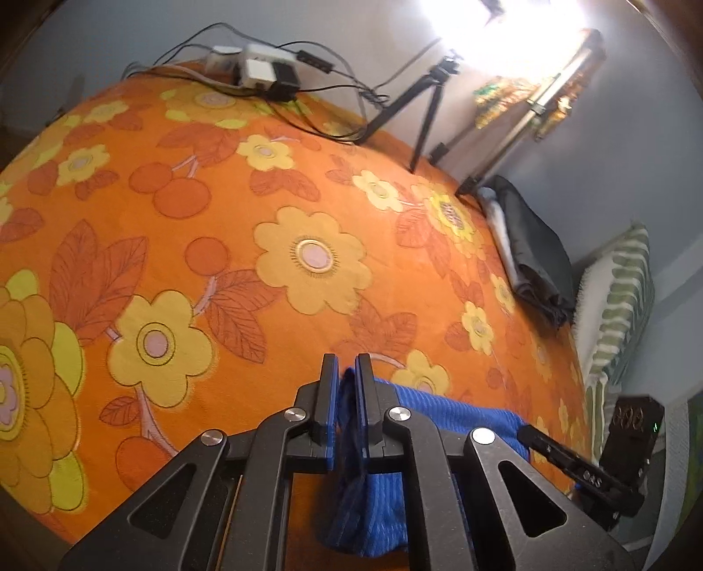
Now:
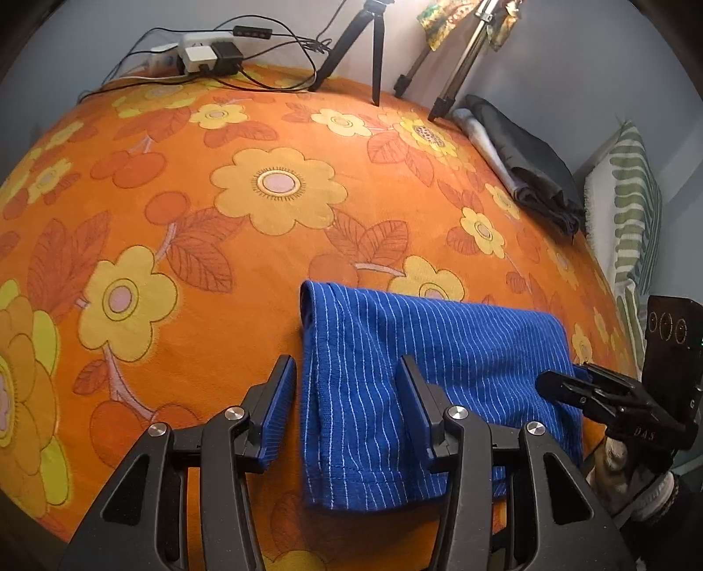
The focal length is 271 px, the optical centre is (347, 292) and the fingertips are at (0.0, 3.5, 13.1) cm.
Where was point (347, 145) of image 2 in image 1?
[379, 220]
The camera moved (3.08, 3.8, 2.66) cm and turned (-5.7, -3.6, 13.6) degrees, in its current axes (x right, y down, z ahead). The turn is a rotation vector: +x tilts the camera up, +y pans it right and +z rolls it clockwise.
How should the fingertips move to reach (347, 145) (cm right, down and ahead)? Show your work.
Match in image 1: (379, 220)
Lens distortion: too large to triangulate
Depth by eye ~ 25.2 cm
Right of the camera ~ 0.0 cm
Down from the camera ~ -15.3 cm
Offset = (right, down, depth) - fingertips = (0.0, -15.3, 25.2) - (0.0, 3.5, 13.1) = (0.0, -18.8, 12.1) cm
Is that point where the fingertips would close? no
